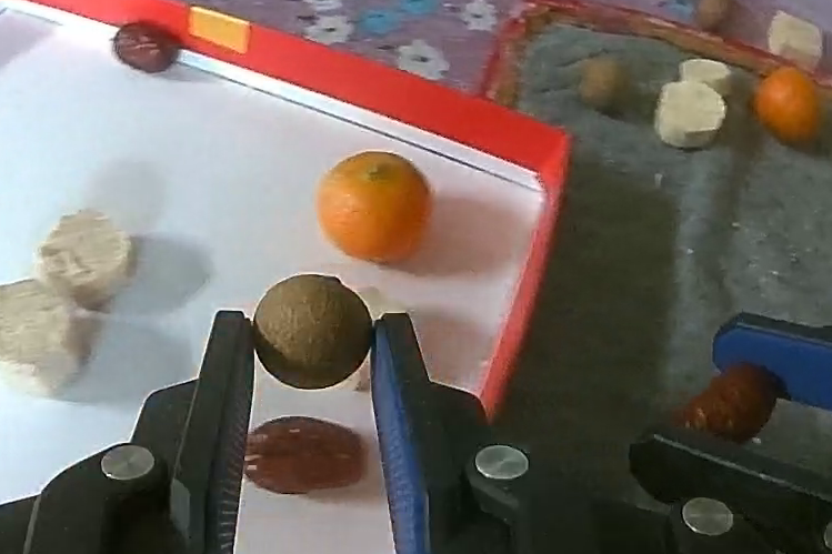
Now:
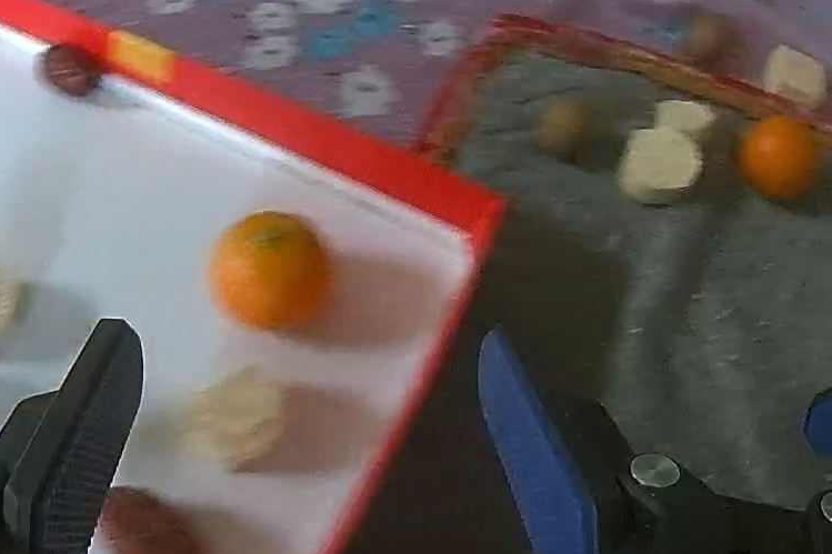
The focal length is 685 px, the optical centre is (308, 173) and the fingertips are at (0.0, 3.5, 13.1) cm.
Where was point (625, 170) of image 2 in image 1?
[660, 119]
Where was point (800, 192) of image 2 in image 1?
[811, 136]
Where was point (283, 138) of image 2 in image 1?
[362, 97]
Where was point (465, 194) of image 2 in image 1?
[537, 137]
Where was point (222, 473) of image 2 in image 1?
[352, 392]
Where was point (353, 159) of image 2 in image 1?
[431, 111]
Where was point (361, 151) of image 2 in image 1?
[438, 103]
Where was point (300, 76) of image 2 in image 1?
[359, 49]
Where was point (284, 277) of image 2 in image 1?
[391, 209]
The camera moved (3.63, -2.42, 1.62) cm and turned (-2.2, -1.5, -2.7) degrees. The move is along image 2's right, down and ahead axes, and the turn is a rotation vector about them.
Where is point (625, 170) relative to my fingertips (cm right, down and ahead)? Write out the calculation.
Same point in image 1: (660, 119)
Lens distortion: too large to triangulate
Depth by eye ≈ 23.7 cm
Right of the camera ≈ 11.9 cm
Down from the camera ≈ -0.1 cm
From the fingertips = (right, down, depth) - fingertips = (11.9, -0.1, 23.7) - (0.0, 3.5, 13.1) = (11.9, -3.6, 10.6) cm
Between the fingers? no
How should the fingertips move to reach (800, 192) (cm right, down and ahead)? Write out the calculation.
Same point in image 1: (811, 136)
Lens distortion: too large to triangulate
Depth by eye ≈ 23.2 cm
Right of the camera ≈ 20.5 cm
Down from the camera ≈ 0.8 cm
From the fingertips = (right, down, depth) - fingertips = (20.5, 0.8, 23.2) - (0.0, 3.5, 13.1) = (20.5, -2.7, 10.1) cm
Between the fingers? no
